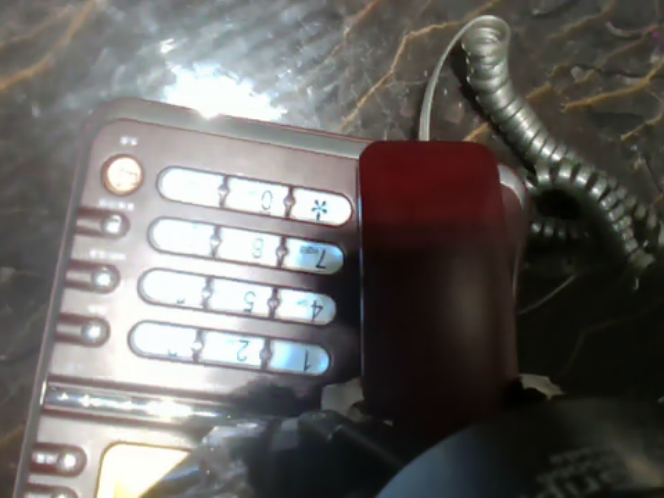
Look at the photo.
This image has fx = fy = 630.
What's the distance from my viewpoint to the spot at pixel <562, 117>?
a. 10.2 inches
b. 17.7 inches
a
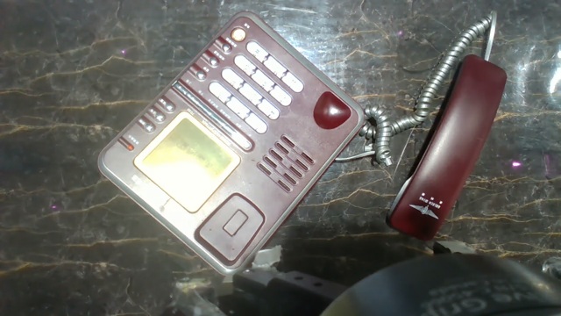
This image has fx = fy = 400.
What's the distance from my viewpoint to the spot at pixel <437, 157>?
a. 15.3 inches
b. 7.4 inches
a
